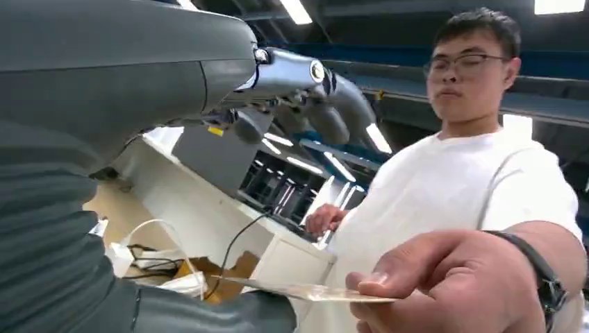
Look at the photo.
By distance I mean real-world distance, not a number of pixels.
Input: What's the distance between the spot at (208, 291) and the spot at (318, 250)?
Output: Roughly 24.9 cm in a straight line.
Input: how far is it the spot at (309, 245) to the spot at (238, 153)
Output: Roughly 26.2 cm in a straight line.
Input: how far is it the spot at (262, 218) to the spot at (274, 250)
Output: Looks like 8.2 cm.
Input: closer one? the spot at (238, 153) / the spot at (274, 250)
Output: The spot at (274, 250), by the look of it.
Input: Say whether the spot at (492, 19) is located less than 25 cm from the camera that shot this.
Output: Nope.
